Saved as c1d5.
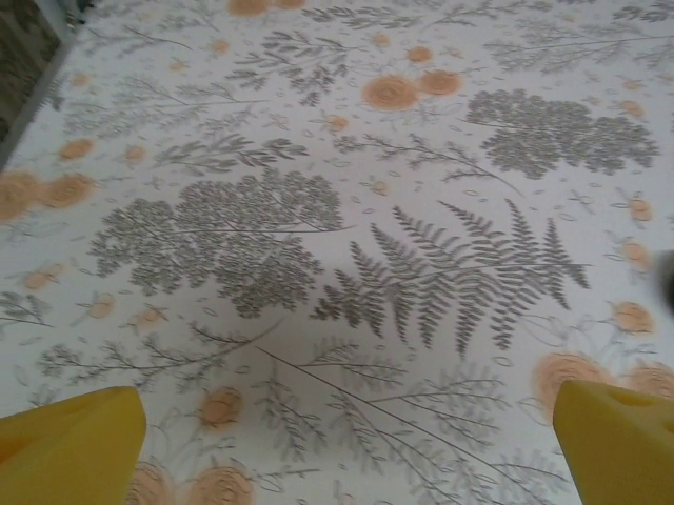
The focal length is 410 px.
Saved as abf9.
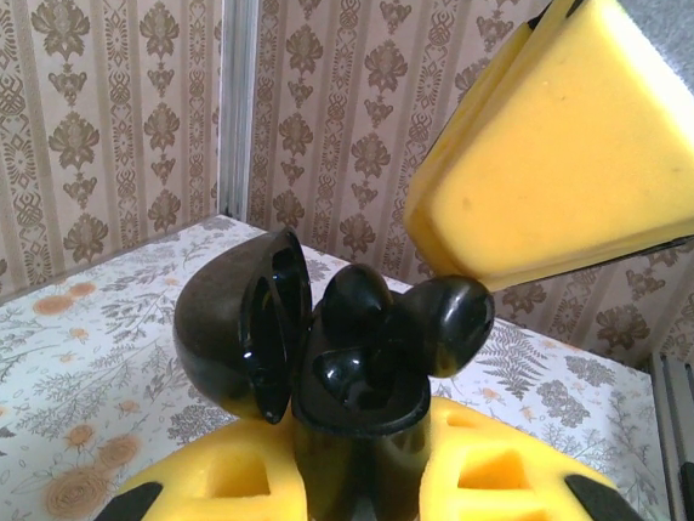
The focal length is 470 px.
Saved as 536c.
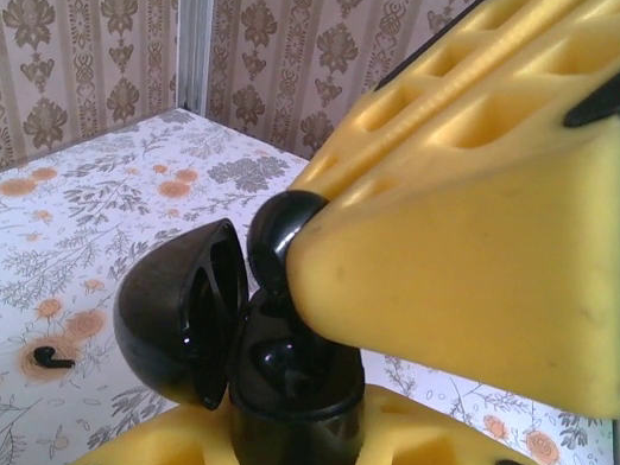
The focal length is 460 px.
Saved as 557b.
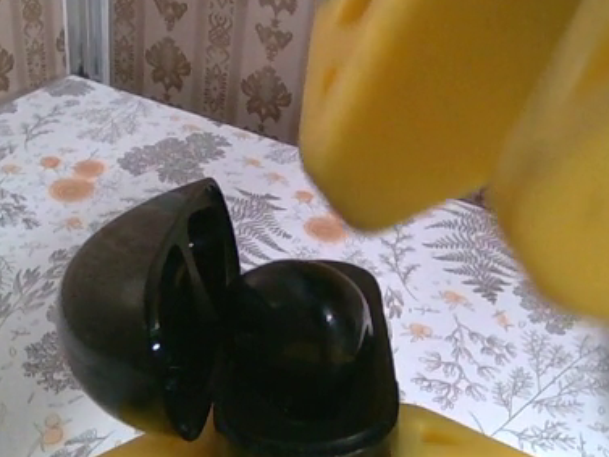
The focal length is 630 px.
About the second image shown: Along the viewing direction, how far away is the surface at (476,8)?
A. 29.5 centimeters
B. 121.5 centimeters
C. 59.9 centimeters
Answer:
C
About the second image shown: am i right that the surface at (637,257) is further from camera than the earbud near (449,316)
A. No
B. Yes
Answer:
B
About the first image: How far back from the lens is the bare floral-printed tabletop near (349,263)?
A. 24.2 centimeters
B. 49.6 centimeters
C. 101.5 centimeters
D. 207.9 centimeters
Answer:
A
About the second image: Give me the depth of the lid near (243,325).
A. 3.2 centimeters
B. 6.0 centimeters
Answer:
B
